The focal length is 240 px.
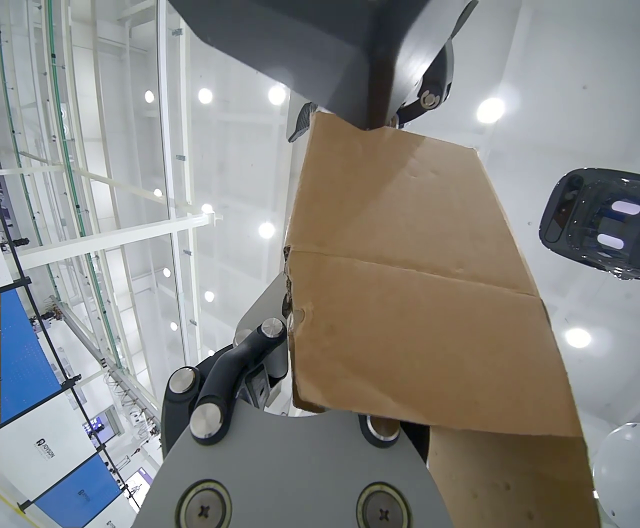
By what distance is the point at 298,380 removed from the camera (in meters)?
0.068

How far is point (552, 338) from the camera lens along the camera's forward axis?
0.076 metres
